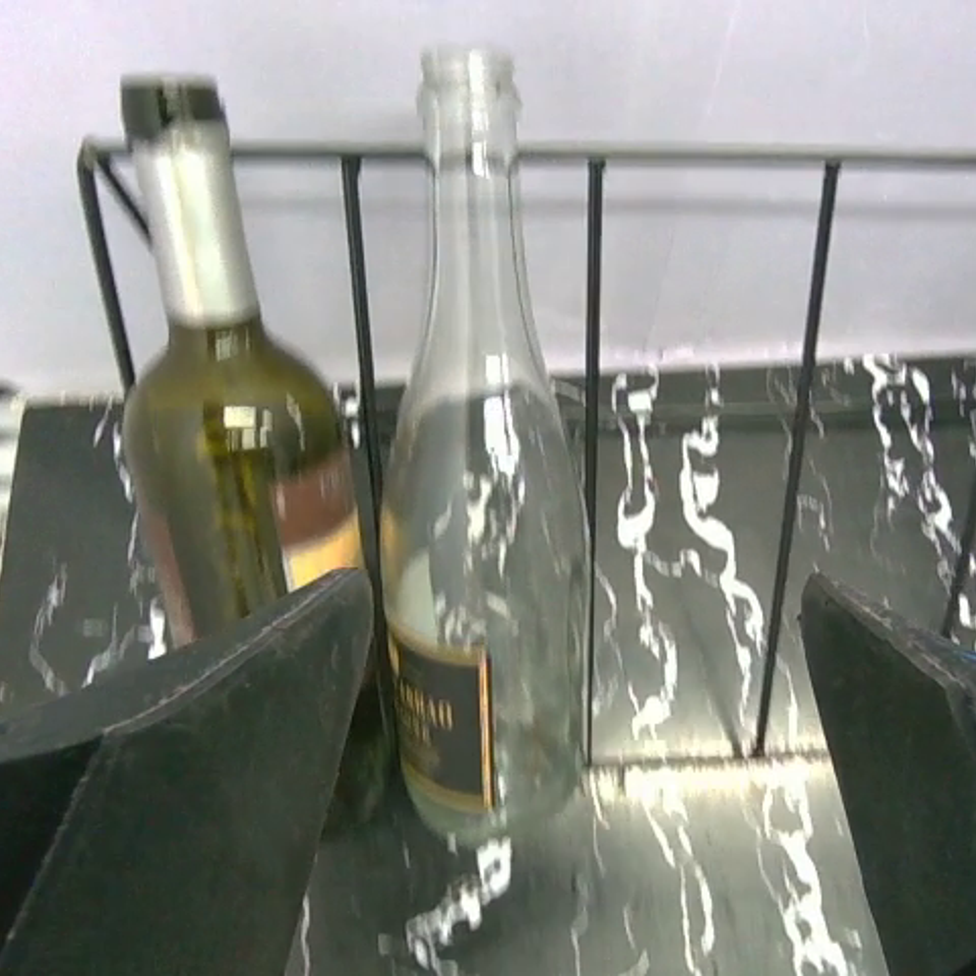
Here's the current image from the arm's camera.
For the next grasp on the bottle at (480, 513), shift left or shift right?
From what I can see, left.
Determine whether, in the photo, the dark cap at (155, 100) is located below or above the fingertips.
In the photo, the dark cap at (155, 100) is above the fingertips.
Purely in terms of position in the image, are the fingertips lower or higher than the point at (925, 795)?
In the image, the fingertips appear higher than the point at (925, 795).
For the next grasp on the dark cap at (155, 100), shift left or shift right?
From what I can see, left.
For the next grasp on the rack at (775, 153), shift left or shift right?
From what I can see, right.
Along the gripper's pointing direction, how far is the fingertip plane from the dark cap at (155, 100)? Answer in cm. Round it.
Roughly 15 centimeters.
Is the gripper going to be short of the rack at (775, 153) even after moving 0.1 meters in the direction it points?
yes
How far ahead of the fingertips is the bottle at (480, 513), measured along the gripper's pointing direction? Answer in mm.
Approximately 95 millimeters.
